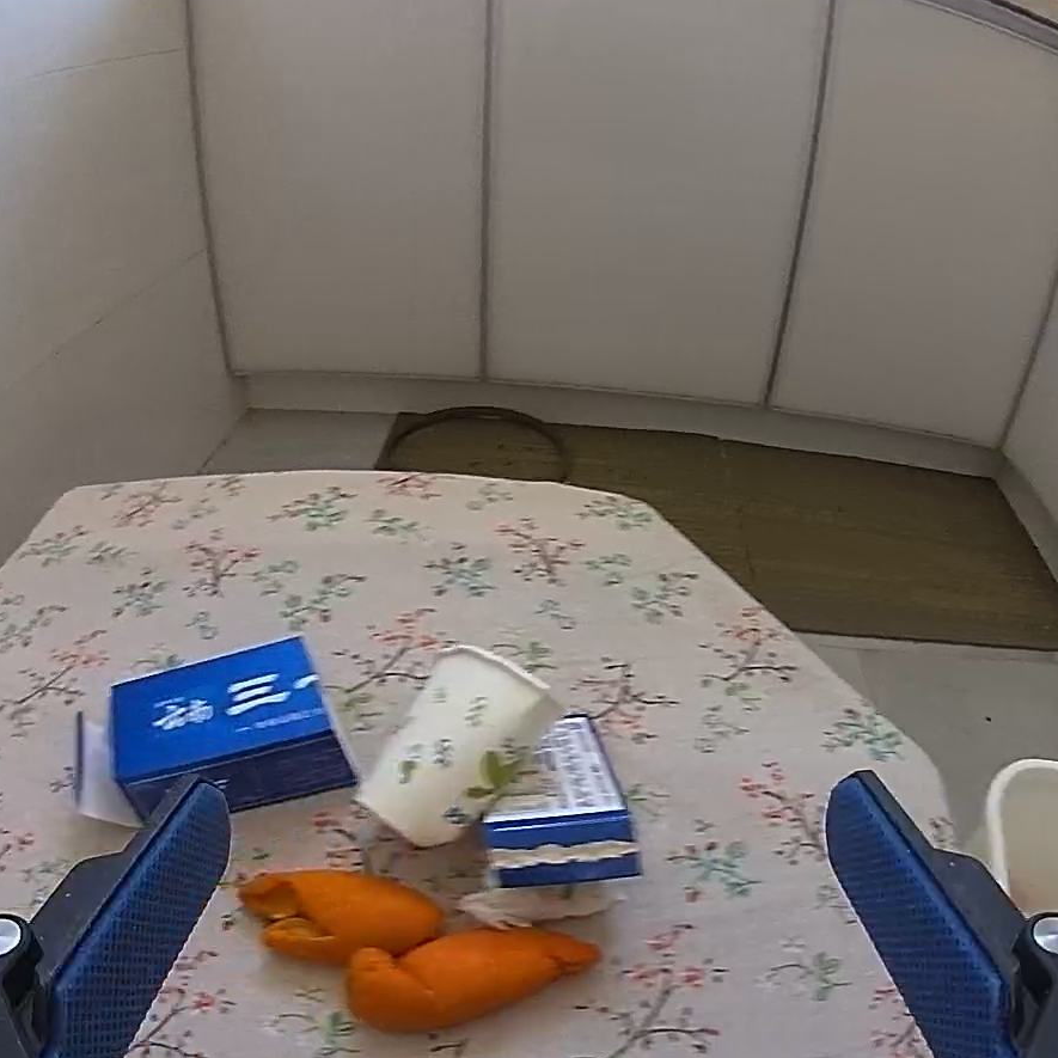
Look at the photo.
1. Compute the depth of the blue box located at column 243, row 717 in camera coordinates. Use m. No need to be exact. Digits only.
0.31
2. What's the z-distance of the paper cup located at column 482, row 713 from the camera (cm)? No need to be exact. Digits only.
29
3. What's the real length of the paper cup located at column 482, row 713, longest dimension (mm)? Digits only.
81
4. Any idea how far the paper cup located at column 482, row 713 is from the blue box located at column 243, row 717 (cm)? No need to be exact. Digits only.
11
